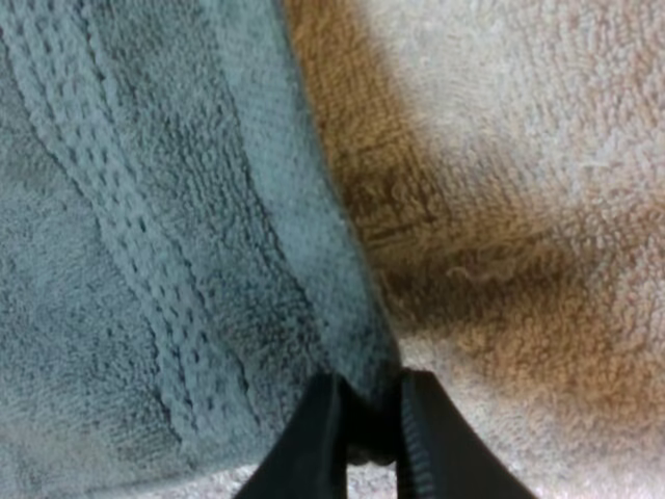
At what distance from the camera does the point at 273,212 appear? 5.6 inches
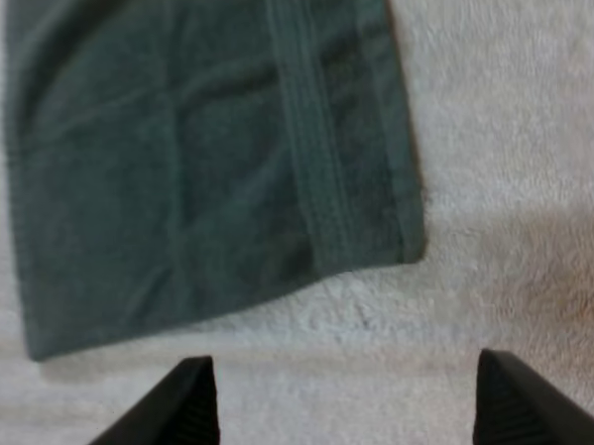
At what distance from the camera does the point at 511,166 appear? 12.4 inches
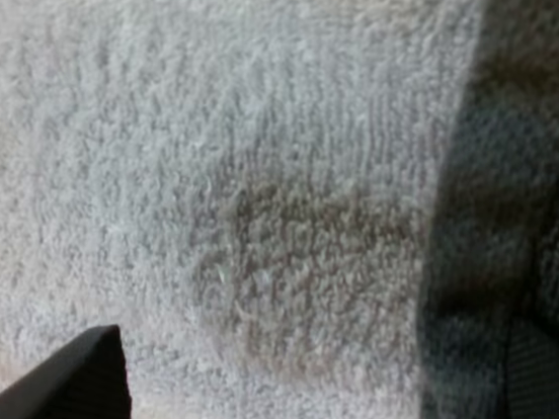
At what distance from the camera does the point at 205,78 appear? 5.5 inches
